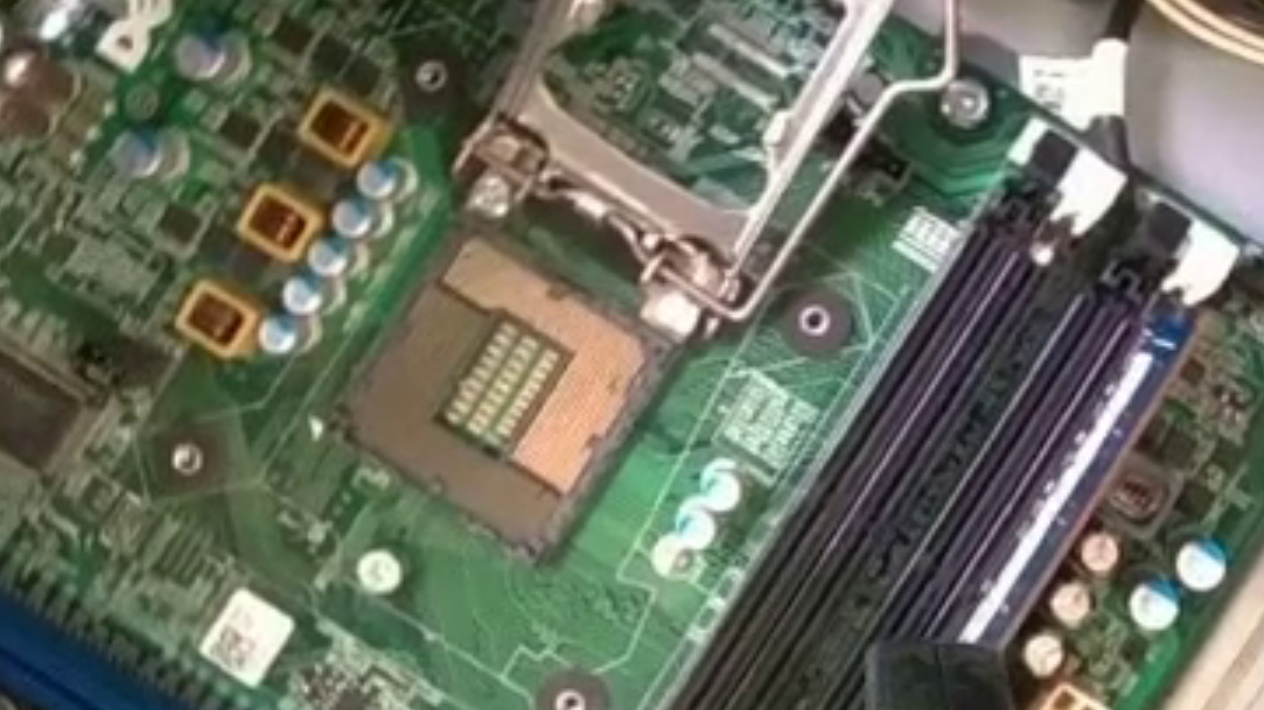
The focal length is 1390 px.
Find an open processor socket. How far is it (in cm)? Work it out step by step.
Position in the image: (533, 382)
Edges: (398, 325), (604, 457)
Size in pixels = √((604 − 398)² + (457 − 325)²) = 245 px
Actual size ≈ 4.0 cm
Distance = focal length × actual size ÷ size in pixels = 1390 × 4.0 ÷ 245 = 22.7 cm
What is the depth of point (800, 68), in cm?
23.0
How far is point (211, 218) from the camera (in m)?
0.230
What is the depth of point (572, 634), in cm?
22.9
